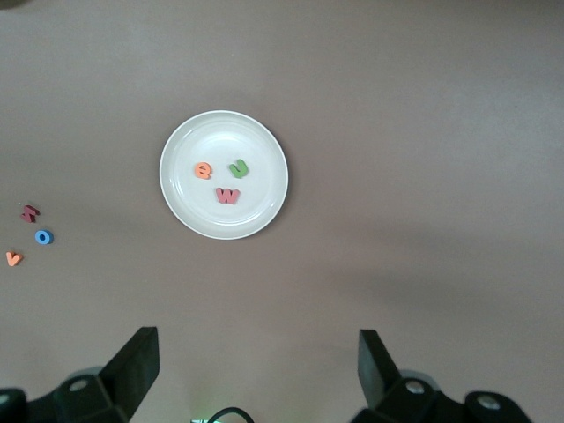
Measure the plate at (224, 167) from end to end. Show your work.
Actual size: about 20.0 cm
Endpoints: (223, 110), (223, 239)
Apparent size = 239 - 110 = 129 px
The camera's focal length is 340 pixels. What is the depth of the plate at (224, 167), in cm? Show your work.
Distance = focal length * actual size / apparent size = 340 * 20.0 / 129 = 52.7 cm
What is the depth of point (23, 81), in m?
0.524
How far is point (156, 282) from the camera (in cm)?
59.5
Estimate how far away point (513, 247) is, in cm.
55.0
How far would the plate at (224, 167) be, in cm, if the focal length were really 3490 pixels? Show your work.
Distance = focal length * actual size / apparent size = 3490 * 20.0 / 129 = 541.1 cm
